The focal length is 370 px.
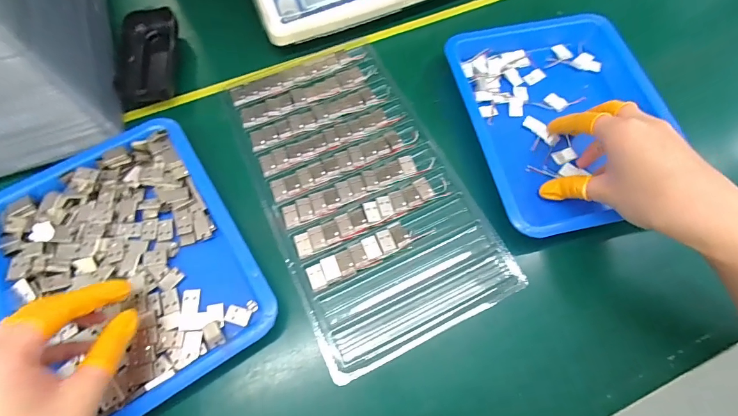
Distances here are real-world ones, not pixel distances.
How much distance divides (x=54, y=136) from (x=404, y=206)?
0.302 m

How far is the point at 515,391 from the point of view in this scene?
0.268 m

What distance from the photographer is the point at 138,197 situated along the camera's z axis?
1.040ft

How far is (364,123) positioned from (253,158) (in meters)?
0.107

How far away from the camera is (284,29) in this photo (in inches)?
14.32

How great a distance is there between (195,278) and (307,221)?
0.321 ft

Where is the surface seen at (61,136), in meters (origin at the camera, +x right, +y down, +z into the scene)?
(-0.263, -0.062, 0.319)

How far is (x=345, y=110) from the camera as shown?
1.157ft

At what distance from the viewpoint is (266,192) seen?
324 mm

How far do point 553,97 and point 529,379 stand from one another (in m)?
0.256

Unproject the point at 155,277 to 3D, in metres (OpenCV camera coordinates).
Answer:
(-0.167, 0.054, 0.291)

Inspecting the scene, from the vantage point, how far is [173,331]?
273 mm

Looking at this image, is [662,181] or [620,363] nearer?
[662,181]

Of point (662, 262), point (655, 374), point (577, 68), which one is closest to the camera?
point (655, 374)

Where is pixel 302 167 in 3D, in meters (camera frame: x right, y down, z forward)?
(-0.059, -0.036, 0.331)

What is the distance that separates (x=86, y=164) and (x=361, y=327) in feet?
0.866

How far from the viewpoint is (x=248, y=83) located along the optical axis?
36.9cm

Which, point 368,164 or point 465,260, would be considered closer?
point 465,260

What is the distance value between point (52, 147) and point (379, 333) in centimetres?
31.8

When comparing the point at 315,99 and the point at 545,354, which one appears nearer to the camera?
the point at 545,354

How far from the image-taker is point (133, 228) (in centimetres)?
30.6

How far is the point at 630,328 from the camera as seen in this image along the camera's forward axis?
0.953ft

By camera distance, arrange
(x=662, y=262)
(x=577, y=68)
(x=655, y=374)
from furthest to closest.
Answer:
(x=577, y=68), (x=662, y=262), (x=655, y=374)
